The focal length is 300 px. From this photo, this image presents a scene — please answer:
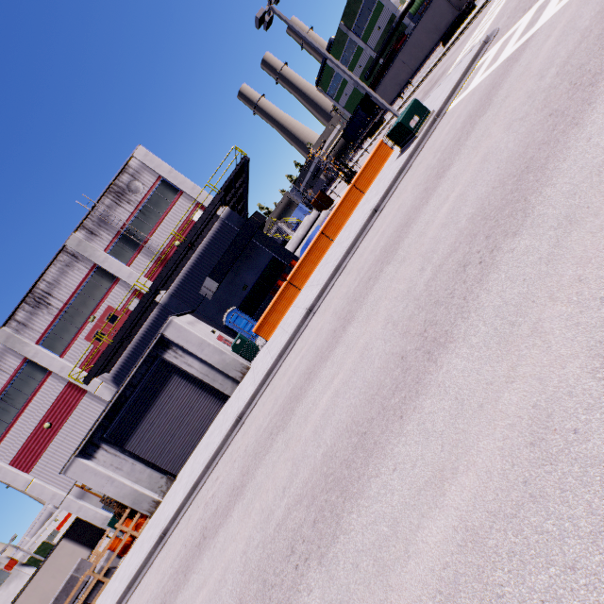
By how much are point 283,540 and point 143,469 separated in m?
14.1

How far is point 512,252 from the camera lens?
4.03m

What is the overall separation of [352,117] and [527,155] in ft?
216

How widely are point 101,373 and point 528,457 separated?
992 inches

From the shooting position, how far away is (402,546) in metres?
2.92

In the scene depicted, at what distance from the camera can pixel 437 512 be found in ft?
9.25

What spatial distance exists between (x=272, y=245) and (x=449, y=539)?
22.8m

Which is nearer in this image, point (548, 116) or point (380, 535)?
point (380, 535)

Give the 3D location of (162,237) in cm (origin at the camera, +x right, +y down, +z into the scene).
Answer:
(-1054, -489, 2286)

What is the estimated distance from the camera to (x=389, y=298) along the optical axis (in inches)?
259

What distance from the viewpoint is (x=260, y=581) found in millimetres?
4594

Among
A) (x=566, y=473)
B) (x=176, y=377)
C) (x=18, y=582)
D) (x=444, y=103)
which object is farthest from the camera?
(x=18, y=582)

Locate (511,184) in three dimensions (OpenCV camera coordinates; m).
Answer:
(3.49, -1.95, 5.02)

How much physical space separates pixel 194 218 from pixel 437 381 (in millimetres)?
23028

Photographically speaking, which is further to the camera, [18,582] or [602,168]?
[18,582]

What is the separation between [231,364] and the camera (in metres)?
15.9

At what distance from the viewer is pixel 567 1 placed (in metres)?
7.87

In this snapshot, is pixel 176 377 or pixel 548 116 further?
pixel 176 377

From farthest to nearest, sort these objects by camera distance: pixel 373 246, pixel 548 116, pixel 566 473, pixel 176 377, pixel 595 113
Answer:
pixel 176 377, pixel 373 246, pixel 548 116, pixel 595 113, pixel 566 473

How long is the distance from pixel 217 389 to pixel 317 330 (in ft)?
28.1

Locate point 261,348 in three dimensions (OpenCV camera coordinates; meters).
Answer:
(-2.21, 2.58, 16.66)

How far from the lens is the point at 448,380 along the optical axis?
12.0 feet

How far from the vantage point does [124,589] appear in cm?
1105
